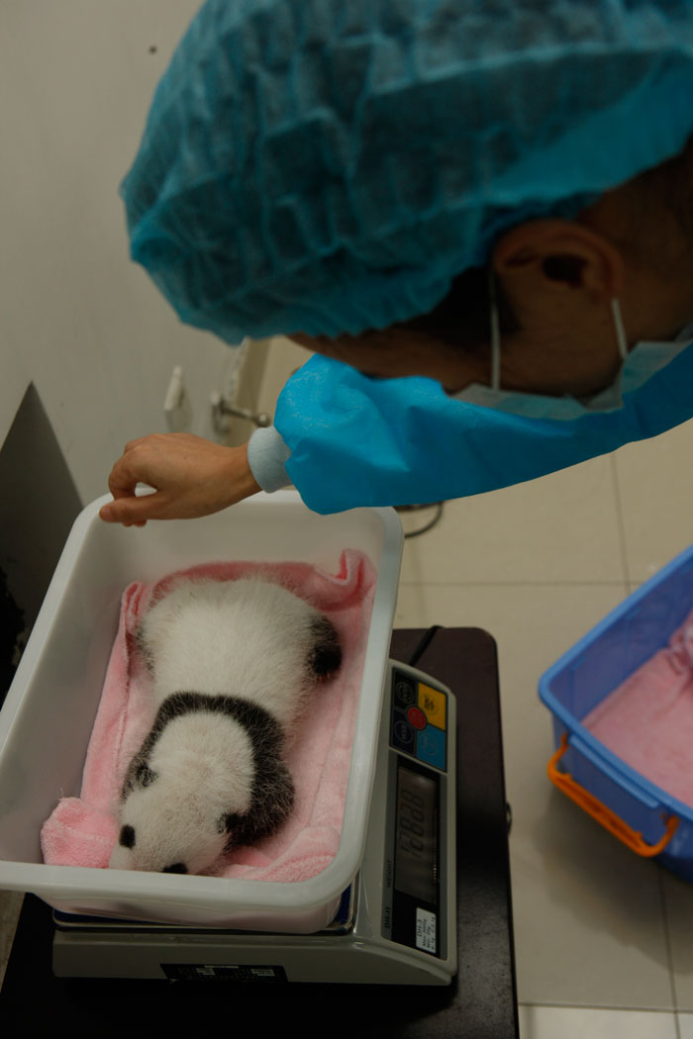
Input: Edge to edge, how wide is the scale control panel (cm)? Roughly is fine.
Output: 6 cm
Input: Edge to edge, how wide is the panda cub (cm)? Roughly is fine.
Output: 11 cm
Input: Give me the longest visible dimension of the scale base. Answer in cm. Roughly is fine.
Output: 30 cm
